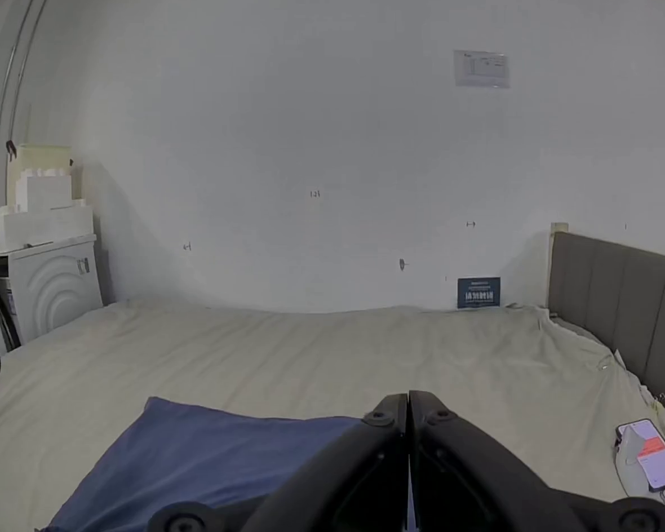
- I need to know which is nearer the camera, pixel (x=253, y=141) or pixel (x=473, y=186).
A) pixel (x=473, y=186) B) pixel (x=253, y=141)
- A) pixel (x=473, y=186)
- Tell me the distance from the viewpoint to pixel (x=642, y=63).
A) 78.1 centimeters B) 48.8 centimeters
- A) 78.1 centimeters
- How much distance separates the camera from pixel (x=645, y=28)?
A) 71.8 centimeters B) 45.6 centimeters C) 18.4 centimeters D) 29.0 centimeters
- A) 71.8 centimeters
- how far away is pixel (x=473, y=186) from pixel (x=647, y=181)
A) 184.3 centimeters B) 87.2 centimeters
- B) 87.2 centimeters
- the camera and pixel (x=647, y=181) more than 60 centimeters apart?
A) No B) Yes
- B) Yes
